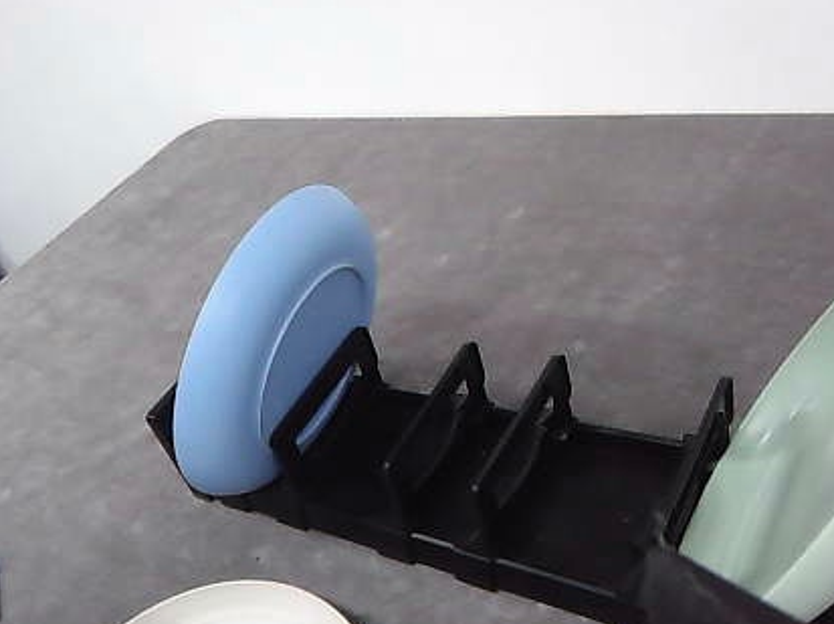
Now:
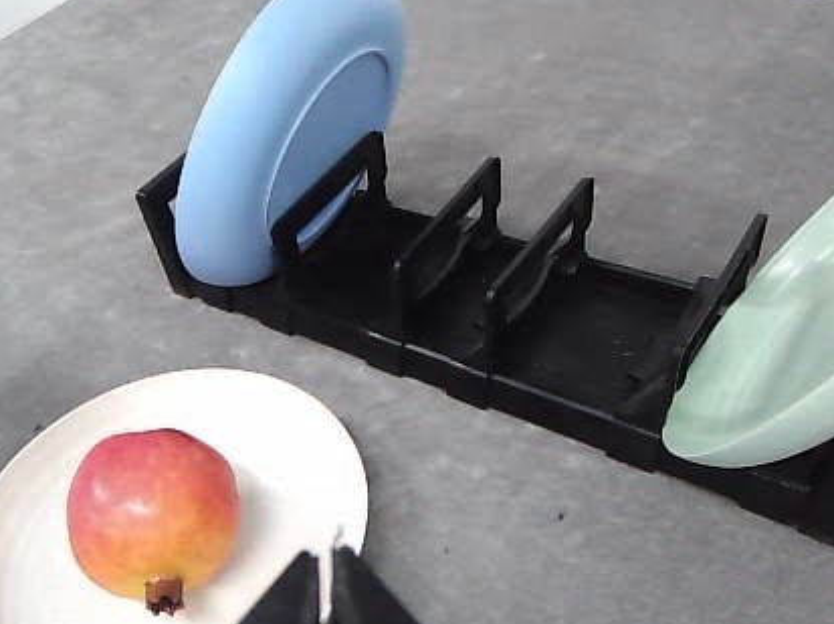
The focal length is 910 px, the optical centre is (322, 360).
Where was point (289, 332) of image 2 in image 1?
[304, 527]
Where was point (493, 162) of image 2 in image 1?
[470, 347]
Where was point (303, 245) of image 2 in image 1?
[304, 445]
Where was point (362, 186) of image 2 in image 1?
[357, 374]
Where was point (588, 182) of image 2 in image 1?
[559, 360]
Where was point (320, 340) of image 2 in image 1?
[333, 533]
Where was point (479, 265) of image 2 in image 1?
[476, 437]
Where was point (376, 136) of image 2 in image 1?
[360, 331]
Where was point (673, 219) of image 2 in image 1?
[659, 367]
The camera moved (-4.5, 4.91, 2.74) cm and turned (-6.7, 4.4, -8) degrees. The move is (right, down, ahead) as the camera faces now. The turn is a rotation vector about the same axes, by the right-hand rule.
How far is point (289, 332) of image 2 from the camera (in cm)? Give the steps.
In image 1: (304, 527)
Lens distortion: small
Corrected for the turn = (304, 527) rotated by (6.7, -4.4, 8) degrees = (219, 411)
Disparity in y = 411 - 332 = 79 px
Pixels from centre = 411 - 360 = 51 px
Depth = (focal length * move down - pixels from centre * move ahead) / disparity = (910 * 4.91 - 51 * 2.74) / 79 = (4468.1 - 139.74) / 79 = 4328.36 / 79 = 54.8 cm
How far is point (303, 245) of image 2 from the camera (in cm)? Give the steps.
In image 1: (304, 445)
Lens distortion: small
Corrected for the turn = (304, 445) rotated by (6.7, -4.4, 8) degrees = (230, 331)
Disparity in y = 331 - 245 = 86 px
Pixels from centre = 331 - 360 = -29 px
Depth = (focal length * move down - pixels from centre * move ahead) / disparity = (910 * 4.91 - (-29) * 2.74) / 86 = (4468.1 - (-79.46)) / 86 = 4547.56 / 86 = 52.9 cm
